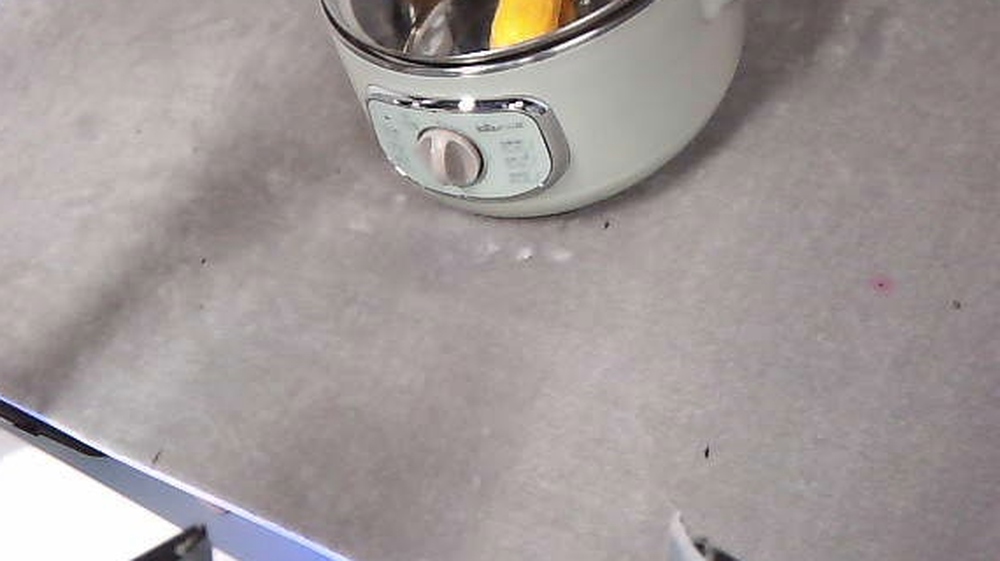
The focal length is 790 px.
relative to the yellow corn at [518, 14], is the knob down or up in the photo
down

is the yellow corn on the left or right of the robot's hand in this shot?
right

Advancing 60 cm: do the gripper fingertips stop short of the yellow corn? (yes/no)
no

